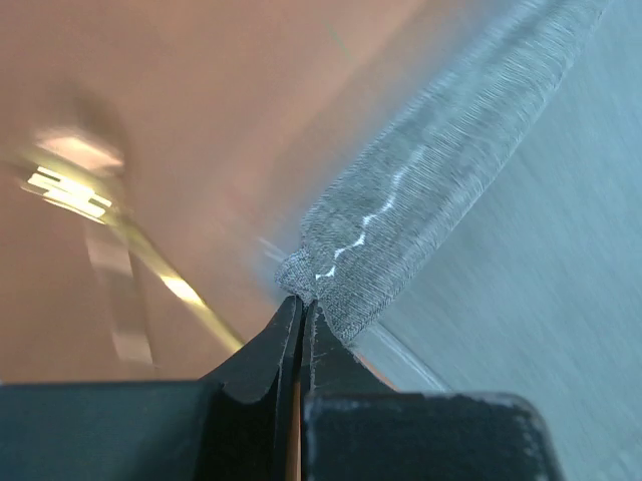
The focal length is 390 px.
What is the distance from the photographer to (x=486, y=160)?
0.715 ft

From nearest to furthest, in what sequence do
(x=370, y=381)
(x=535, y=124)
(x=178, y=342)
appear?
(x=370, y=381)
(x=535, y=124)
(x=178, y=342)

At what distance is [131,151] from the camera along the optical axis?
268mm

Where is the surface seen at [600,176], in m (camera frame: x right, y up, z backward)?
(0.183, 0.045, -0.259)

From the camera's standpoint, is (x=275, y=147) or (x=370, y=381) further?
(x=275, y=147)

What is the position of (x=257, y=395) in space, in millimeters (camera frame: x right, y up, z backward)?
(-11, -25, -64)

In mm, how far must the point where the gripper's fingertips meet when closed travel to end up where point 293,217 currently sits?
129

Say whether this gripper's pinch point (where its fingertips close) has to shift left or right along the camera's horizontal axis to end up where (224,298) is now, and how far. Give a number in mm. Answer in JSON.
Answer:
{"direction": "left", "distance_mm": 65}

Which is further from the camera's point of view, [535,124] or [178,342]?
[178,342]

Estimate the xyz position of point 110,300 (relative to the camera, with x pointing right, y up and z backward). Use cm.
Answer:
(-15.5, -4.0, -27.7)

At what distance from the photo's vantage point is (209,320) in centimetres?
27.7

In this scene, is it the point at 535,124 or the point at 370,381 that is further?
the point at 535,124

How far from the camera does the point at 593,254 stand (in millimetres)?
263

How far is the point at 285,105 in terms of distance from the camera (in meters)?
0.263

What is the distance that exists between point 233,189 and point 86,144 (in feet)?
0.347

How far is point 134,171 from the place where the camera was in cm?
26.9

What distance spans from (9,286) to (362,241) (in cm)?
26.3

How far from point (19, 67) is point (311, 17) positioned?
7.90 inches

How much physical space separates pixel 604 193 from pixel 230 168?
0.253m

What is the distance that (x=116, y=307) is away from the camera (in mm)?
278

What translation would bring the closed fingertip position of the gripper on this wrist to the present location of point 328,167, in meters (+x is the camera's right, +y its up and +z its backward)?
(0.009, 0.076, -0.117)

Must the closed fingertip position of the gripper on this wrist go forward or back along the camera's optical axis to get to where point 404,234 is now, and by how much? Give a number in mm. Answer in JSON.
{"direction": "forward", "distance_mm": 48}

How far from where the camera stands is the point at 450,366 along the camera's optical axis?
274 mm

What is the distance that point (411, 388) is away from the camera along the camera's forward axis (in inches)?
10.90

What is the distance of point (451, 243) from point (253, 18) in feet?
0.660

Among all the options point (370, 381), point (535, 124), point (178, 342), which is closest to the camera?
point (370, 381)

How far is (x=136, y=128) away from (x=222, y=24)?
0.298ft
